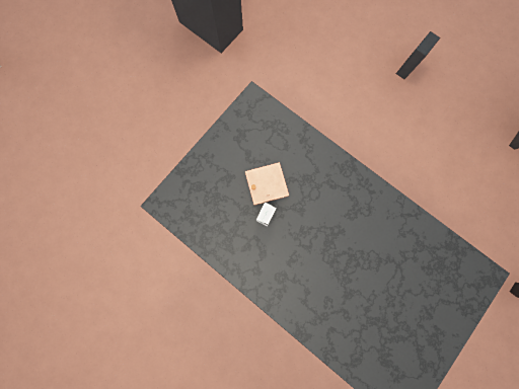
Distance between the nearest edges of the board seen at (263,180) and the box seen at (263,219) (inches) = 0.5
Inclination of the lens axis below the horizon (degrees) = 81
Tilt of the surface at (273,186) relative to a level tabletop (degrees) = 0
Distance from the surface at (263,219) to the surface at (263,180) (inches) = 6.0
